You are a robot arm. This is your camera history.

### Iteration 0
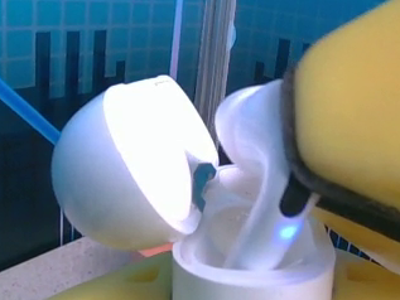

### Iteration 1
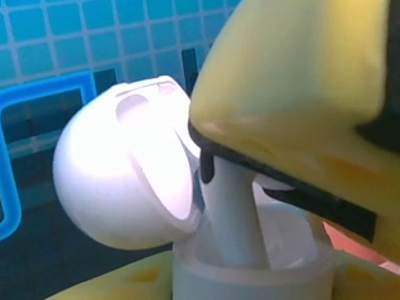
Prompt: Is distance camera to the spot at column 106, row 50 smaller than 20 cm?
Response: No

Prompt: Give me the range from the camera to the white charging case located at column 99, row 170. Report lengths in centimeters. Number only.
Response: 6.1

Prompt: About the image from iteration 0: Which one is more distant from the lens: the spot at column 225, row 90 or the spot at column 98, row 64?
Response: spot at column 225, row 90

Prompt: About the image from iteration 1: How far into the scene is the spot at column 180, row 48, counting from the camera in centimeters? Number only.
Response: 59.9

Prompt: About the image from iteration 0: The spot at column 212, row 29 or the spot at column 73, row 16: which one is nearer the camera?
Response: spot at column 73, row 16

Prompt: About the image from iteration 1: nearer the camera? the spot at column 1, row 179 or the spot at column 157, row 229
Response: spot at column 157, row 229

